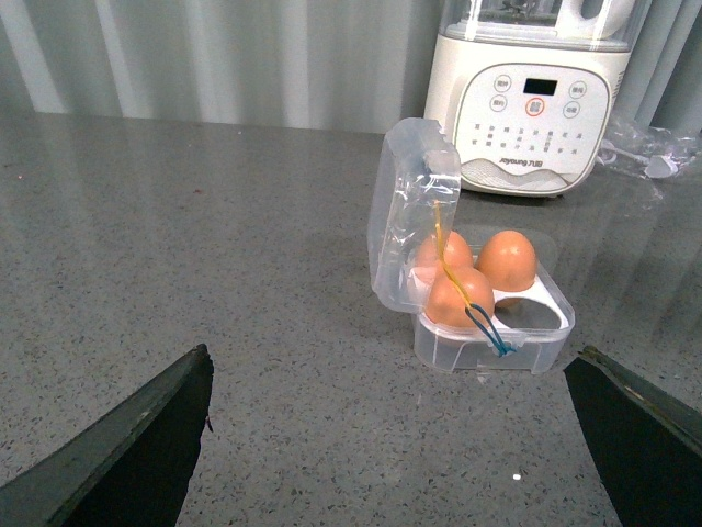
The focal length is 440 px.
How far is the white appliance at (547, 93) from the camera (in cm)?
46.6
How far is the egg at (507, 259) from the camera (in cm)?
30.3
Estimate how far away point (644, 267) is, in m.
0.414
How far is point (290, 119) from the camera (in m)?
0.742
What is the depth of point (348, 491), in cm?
20.8
